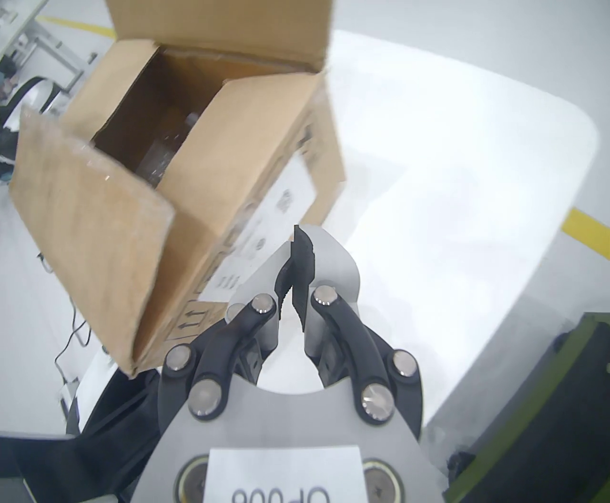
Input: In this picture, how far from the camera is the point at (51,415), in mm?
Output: 1165 millimeters, roughly.
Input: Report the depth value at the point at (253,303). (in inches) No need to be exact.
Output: The point at (253,303) sits about 3 inches away.
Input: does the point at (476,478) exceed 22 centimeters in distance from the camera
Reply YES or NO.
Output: YES
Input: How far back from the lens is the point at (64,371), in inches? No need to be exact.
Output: Somewhere near 47 inches.
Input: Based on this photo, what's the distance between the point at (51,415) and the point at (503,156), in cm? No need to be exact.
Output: Just about 214 centimeters.
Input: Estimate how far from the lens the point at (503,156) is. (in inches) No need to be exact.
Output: The depth is 10 inches.
